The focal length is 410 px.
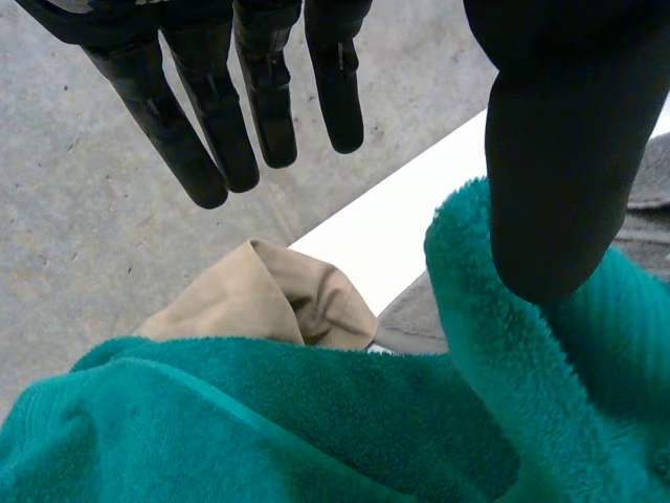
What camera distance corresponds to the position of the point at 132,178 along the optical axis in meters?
0.525

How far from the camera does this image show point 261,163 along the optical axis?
1.951 ft

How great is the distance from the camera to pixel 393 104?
670 mm

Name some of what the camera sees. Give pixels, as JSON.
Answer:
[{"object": "beige cloth", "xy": [262, 299]}, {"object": "teal towel", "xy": [262, 419]}]

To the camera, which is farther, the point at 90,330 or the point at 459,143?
the point at 459,143

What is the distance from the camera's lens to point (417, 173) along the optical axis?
0.641 metres

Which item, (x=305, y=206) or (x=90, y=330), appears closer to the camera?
(x=90, y=330)

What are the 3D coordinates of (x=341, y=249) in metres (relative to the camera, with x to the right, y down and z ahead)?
(0.008, -0.007, 0.557)

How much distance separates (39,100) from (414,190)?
1.582ft

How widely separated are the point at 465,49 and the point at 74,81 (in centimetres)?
60.1

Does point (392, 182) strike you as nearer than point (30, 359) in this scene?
No

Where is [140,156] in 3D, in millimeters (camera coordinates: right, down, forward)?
(-251, -126, 525)

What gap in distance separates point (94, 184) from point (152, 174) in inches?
2.69

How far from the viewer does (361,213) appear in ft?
2.026

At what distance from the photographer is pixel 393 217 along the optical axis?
56.3cm

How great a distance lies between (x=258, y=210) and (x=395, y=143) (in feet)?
0.843

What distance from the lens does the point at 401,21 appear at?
25.58 inches

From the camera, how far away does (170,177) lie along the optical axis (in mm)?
544
